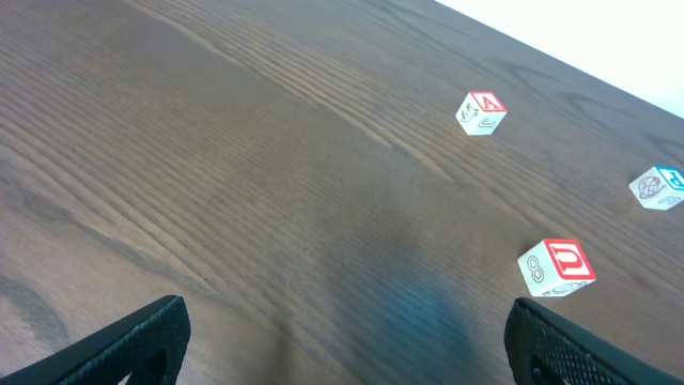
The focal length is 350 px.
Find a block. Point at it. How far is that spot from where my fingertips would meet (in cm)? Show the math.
Where the fingertips would meet: pixel (341, 316), depth ≈ 9.5 cm
Block: pixel (554, 265), depth ≈ 23.0 cm
Ahead = object depth − fingertip depth = 23.0 − 9.5 = 13.5 cm
Right of the fingertips ≈ 14.1 cm
Down from the fingertips ≈ 1.5 cm
Straight-line distance = √(ahead² + right² + down²) = √(13.5² + 14.1² + 1.5²) = 19.6 cm
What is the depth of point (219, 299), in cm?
19.5
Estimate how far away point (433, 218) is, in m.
0.267
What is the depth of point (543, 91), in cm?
43.2
